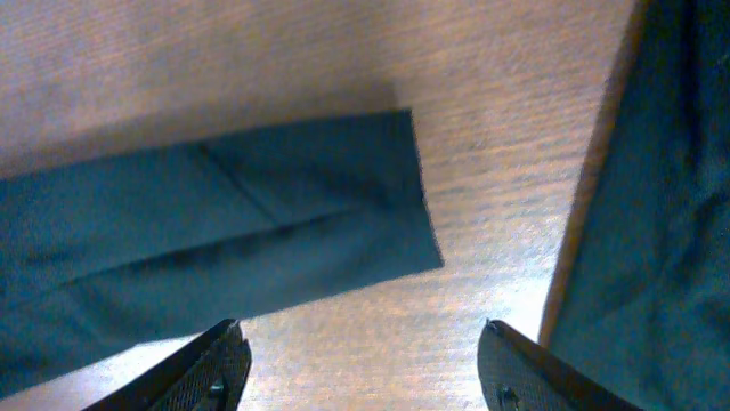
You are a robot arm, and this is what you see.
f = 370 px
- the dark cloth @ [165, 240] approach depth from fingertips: 8.3 centimeters
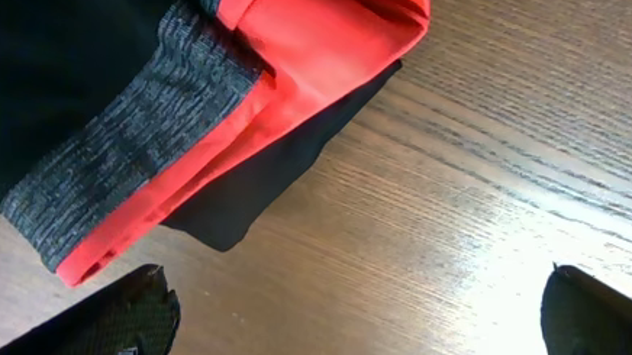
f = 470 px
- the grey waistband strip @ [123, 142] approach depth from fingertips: 6.1 centimeters
